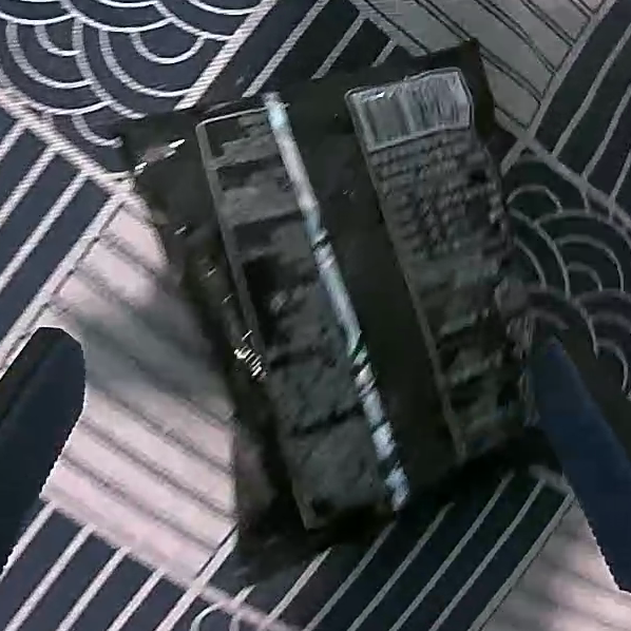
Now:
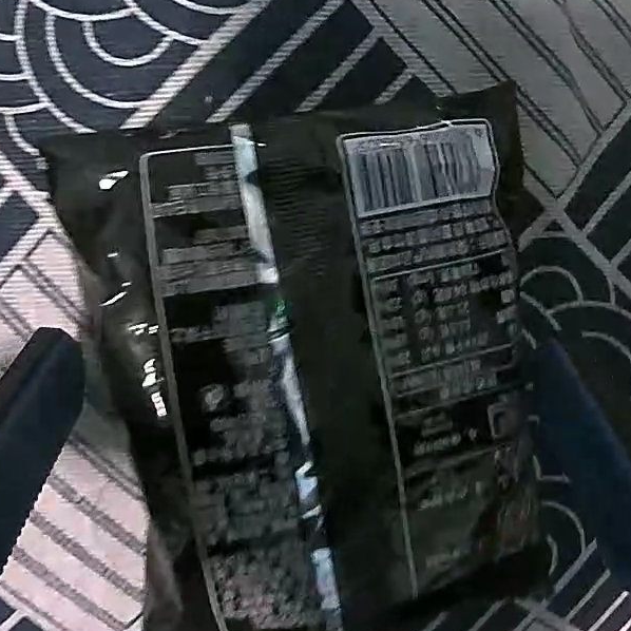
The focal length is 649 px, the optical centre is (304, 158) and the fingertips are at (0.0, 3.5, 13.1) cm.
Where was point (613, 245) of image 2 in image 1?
[580, 163]
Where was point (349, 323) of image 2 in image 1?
[374, 232]
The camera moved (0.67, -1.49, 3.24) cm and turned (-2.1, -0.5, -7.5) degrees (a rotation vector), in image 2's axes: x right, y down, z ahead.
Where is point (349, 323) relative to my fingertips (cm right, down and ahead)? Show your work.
In image 1: (374, 232)
Lens distortion: small
Without the rotation = (374, 232) rotated by (2.1, 0.5, 7.5) degrees = (371, 217)
Shift in y = 217 − 323 = -106 px
Pixels from centre = 217 − 158 = 59 px
Depth = (focal length × move down − pixels from centre × move ahead) ÷ shift = (649 × (-1.49) − 59 × 3.24) ÷ (-106) = (-967.01 − 191.16) ÷ (-106) = -1158.17 ÷ (-106) = 10.9 cm
Right of the camera = (x − centre x) × depth ÷ focal length = (349 − 304) × 10.9 ÷ 649 = 0.8 cm
Down from the camera = (y − centre y) × depth ÷ focal length = (323 − 158) × 10.9 ÷ 649 = 2.8 cm
Offset = (right, down, depth) − fingertips = (0.8, 2.8, 10.9) − (0.0, 3.5, 13.1) = (0.8, -0.7, -2.2) cm
Would closing now pinch that exact spot? maybe
